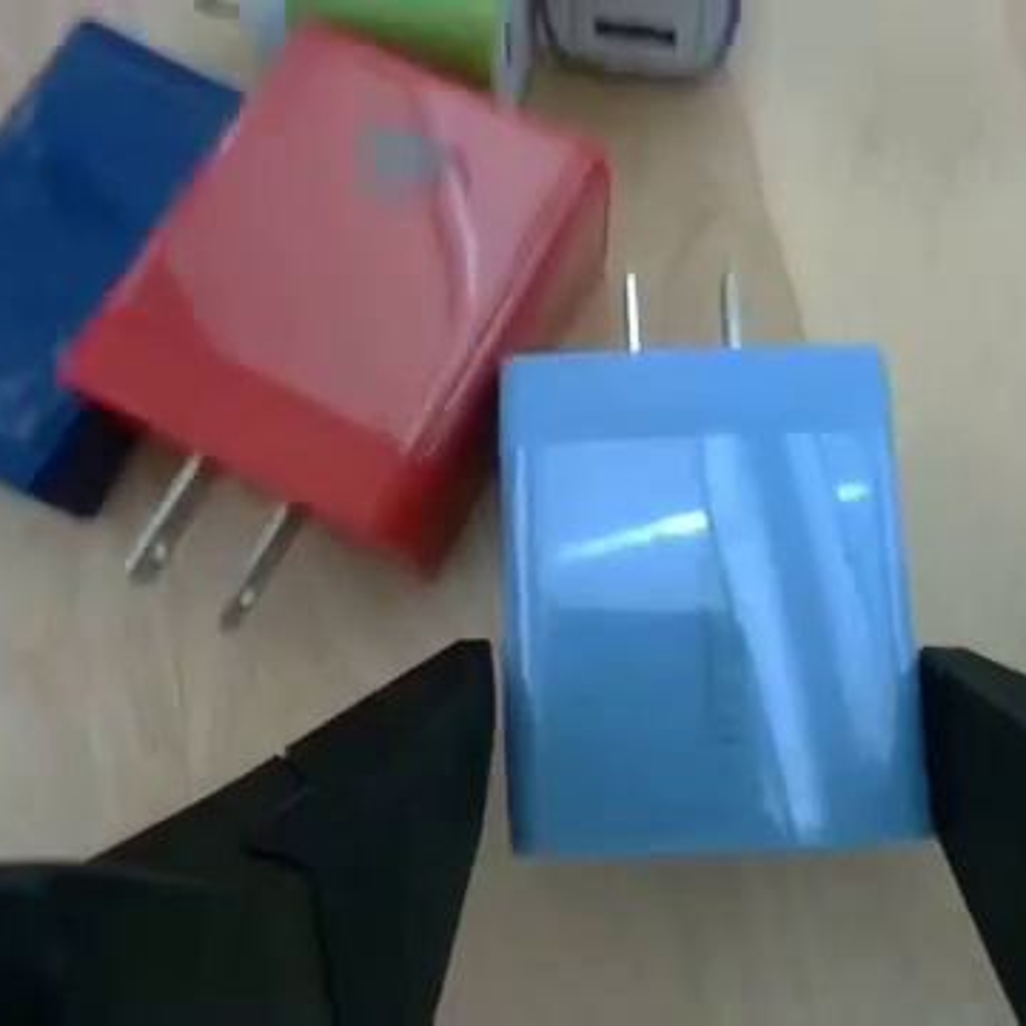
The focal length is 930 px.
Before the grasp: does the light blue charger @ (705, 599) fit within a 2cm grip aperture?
No.
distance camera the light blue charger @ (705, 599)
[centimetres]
I'd say 9.7cm.
